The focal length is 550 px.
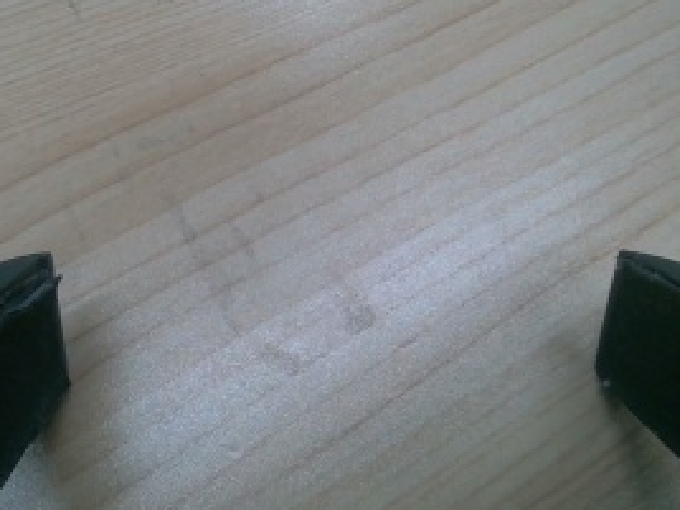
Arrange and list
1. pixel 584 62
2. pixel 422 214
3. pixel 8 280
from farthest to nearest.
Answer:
pixel 584 62 > pixel 422 214 > pixel 8 280

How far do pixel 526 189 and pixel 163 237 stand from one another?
0.074 m

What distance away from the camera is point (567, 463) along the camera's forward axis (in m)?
0.096

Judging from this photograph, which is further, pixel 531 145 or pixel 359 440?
pixel 531 145

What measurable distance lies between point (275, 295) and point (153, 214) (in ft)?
0.098

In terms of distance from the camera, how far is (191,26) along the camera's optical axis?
0.128 meters

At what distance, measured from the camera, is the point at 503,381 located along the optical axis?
0.330 feet

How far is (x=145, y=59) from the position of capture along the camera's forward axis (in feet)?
0.401

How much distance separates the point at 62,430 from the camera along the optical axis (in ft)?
0.288

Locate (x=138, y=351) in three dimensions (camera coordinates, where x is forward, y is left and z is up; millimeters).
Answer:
(95, 36, -17)

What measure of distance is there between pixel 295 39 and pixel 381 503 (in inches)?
3.95

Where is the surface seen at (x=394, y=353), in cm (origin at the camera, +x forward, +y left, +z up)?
(10.0, -0.9, -1.8)

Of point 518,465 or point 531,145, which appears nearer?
point 518,465

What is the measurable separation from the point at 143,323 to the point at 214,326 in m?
0.013

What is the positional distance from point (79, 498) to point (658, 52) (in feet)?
0.507

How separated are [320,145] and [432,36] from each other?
0.042 metres

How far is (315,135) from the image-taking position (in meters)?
0.118

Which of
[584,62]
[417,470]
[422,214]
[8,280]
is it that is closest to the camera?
[8,280]

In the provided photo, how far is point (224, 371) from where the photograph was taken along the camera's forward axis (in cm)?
9.5

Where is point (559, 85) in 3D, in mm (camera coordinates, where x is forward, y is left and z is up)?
(131, -49, 39)

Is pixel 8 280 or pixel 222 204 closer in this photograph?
pixel 8 280

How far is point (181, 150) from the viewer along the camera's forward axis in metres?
0.113

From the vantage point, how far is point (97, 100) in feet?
0.381
